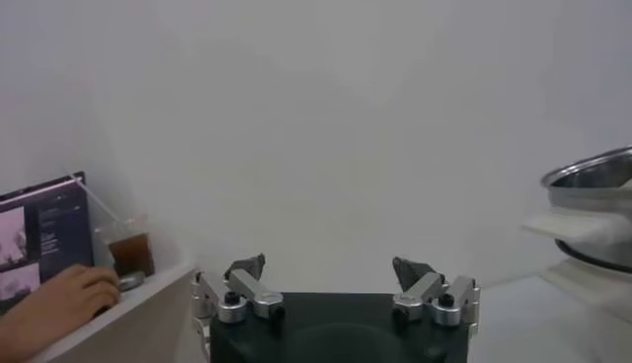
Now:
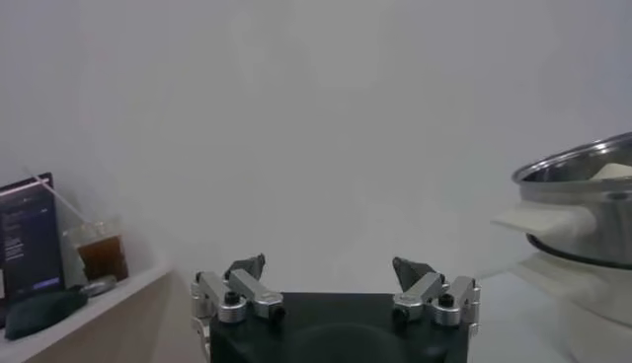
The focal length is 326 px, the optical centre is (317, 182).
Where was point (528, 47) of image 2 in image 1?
[557, 48]
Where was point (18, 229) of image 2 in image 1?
[53, 225]
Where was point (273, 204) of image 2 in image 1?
[295, 205]
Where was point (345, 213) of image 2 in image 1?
[366, 214]
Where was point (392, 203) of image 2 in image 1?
[414, 205]
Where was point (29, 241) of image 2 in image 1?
[63, 236]
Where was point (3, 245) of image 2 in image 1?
[39, 240]
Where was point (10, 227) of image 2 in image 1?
[45, 223]
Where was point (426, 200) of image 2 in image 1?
[448, 203]
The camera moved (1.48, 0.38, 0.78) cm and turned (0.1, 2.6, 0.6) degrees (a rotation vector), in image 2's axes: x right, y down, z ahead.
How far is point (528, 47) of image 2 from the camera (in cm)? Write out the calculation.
Same point in image 1: (557, 48)
Lens distortion: small
With the camera's turn undone = (557, 48) rotated by (-0.1, -2.6, -0.6) degrees = (533, 50)
Disparity in x = 533 − 528 = 5 px, too small to triangulate
Estimated depth ≈ 59.7 cm
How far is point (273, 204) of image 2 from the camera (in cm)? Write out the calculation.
Same point in image 1: (295, 205)
Lens distortion: small
With the camera's turn undone = (295, 205) rotated by (-0.1, -2.6, -0.6) degrees = (280, 206)
Disparity in x = 280 − 273 = 7 px, too small to triangulate
Estimated depth ≈ 66.3 cm
